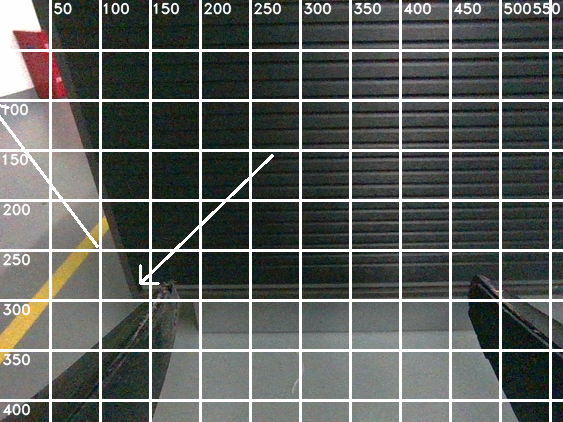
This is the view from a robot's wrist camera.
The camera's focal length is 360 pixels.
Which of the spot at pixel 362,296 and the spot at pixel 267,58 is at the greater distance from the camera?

The spot at pixel 362,296.

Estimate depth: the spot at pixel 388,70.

~47.4 centimetres.

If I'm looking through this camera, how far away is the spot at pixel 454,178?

~54.8 centimetres.

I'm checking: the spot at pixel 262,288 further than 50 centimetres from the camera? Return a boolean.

True

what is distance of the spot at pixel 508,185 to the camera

~55.3 centimetres.

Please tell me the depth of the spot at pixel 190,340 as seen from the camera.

~75.2 centimetres.

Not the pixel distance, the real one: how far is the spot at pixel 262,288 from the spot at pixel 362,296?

~19.3 centimetres.

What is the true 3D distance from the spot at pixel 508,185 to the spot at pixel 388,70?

~26.9 centimetres.

